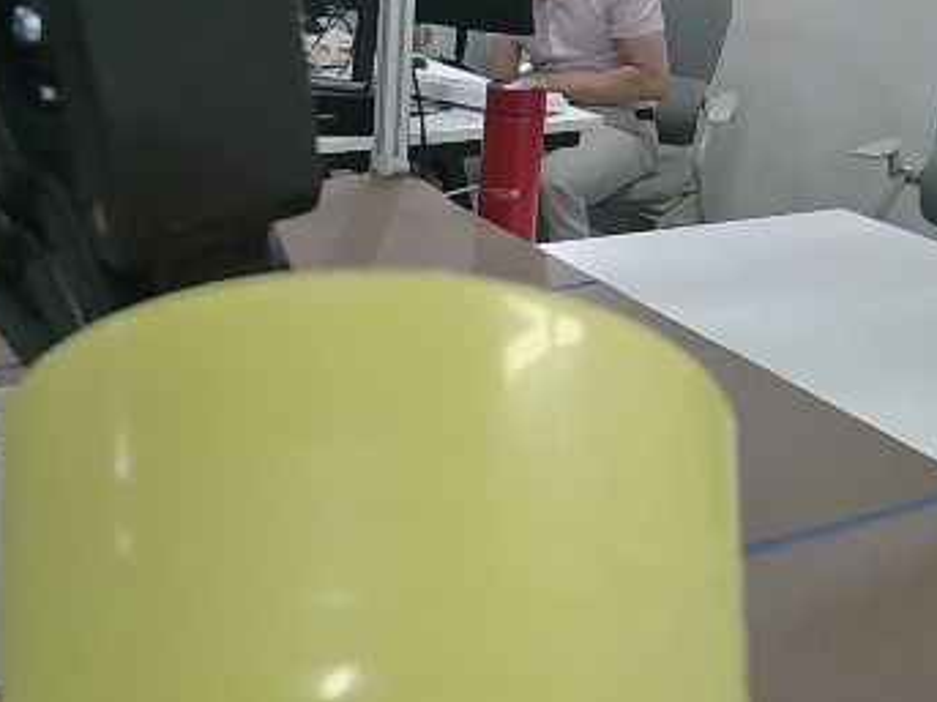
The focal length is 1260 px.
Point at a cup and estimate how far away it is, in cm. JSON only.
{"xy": [370, 626], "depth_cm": 10.4}
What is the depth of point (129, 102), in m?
0.16
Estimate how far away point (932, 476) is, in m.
0.78
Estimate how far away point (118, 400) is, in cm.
11.4
